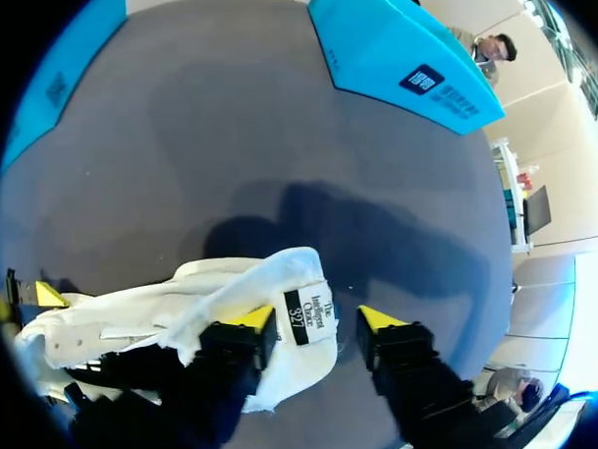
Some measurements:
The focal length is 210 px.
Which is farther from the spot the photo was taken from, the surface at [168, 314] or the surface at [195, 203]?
surface at [195, 203]
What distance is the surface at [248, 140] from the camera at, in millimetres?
181
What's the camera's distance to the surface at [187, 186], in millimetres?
158
